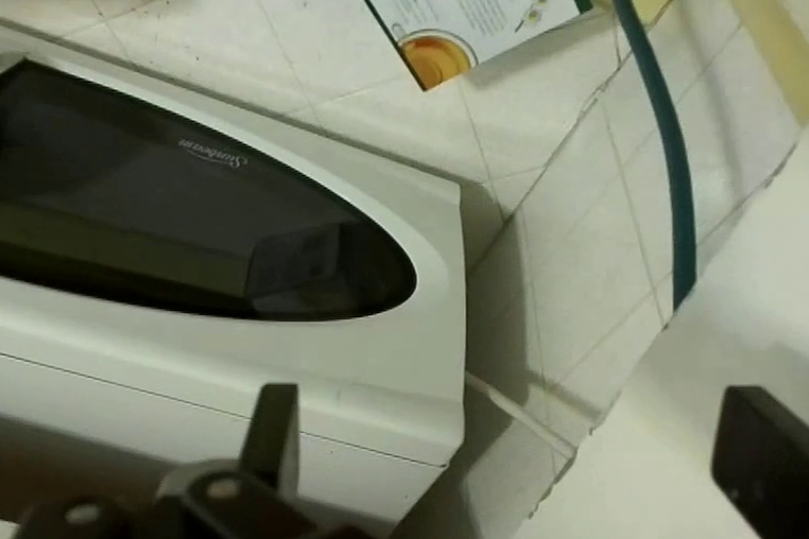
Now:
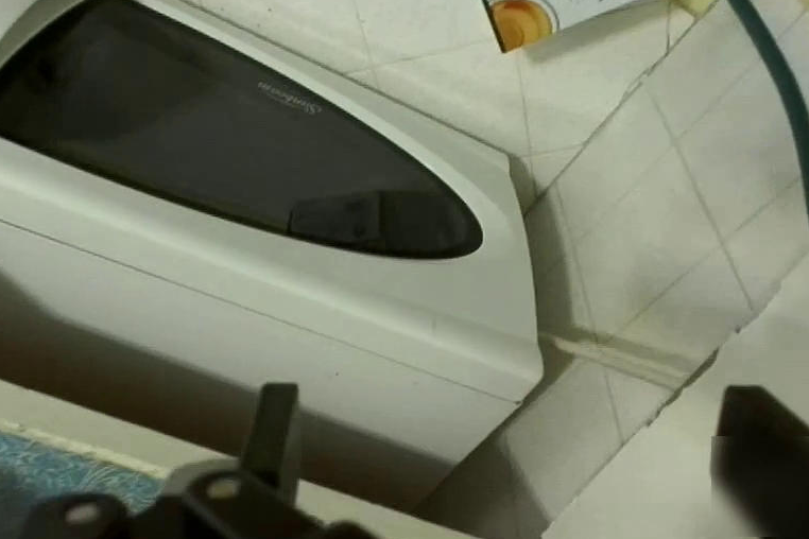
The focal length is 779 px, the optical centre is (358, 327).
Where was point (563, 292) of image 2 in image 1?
[519, 328]
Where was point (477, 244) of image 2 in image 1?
[408, 293]
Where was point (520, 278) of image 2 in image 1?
[449, 329]
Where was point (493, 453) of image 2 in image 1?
[453, 502]
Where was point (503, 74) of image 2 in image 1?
[447, 102]
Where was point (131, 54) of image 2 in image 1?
[41, 128]
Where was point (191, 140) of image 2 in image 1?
[94, 215]
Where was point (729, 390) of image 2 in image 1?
on the gripper
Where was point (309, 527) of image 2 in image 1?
on the gripper
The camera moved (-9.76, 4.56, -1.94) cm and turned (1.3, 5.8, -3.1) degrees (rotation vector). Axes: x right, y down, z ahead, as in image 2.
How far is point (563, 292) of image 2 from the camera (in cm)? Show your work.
Same point in image 1: (519, 328)
Lens distortion: small
Without the rotation = (519, 328) rotated by (-1.3, -5.8, 3.1) degrees = (438, 352)
Disparity in x = 438 - 563 = -125 px
Pixels from centre = 438 - 358 = 80 px
Depth = (focal length × move right - pixels from centre × move ahead) / disparity = (779 × (-9.76) - 80 × (-1.94)) / (-125) = (-7603.04 - (-155.2)) / (-125) = -7447.84 / (-125) = 59.6 cm
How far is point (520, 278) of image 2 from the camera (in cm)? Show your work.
Same point in image 1: (449, 329)
Lens distortion: small
Without the rotation = (449, 329) rotated by (-1.3, -5.8, 3.1) degrees = (369, 349)
Disparity in x = 369 - 520 = -151 px
Pixels from centre = 369 - 358 = 11 px
Depth = (focal length × move right - pixels from centre × move ahead) / disparity = (779 × (-9.76) - 11 × (-1.94)) / (-151) = (-7603.04 - (-21.34)) / (-151) = -7581.7 / (-151) = 50.2 cm
